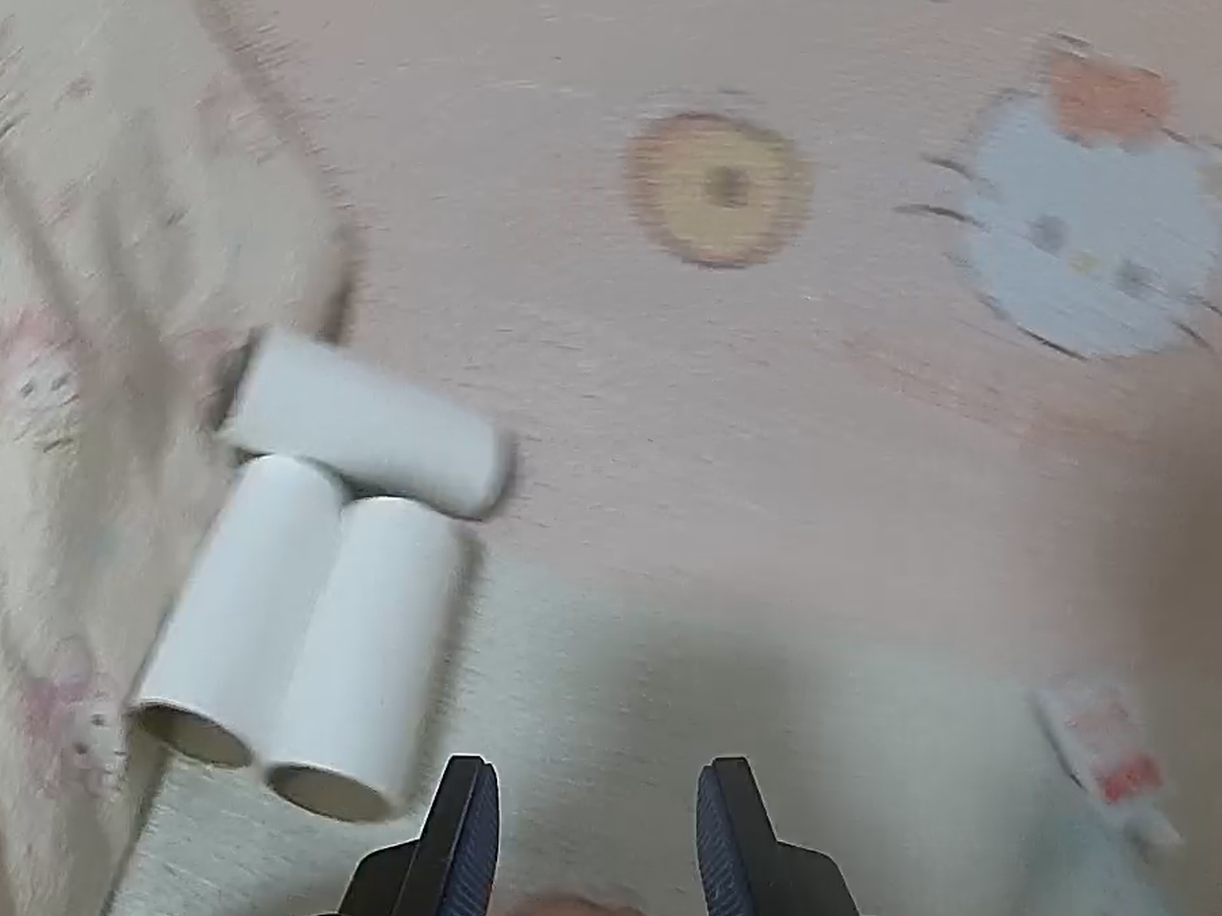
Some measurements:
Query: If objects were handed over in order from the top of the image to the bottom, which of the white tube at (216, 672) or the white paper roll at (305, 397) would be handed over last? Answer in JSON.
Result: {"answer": "the white tube"}
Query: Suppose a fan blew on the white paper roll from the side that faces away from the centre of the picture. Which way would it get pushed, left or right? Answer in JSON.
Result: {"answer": "right"}
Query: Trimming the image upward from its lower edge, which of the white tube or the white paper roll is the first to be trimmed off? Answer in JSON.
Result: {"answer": "the white tube"}
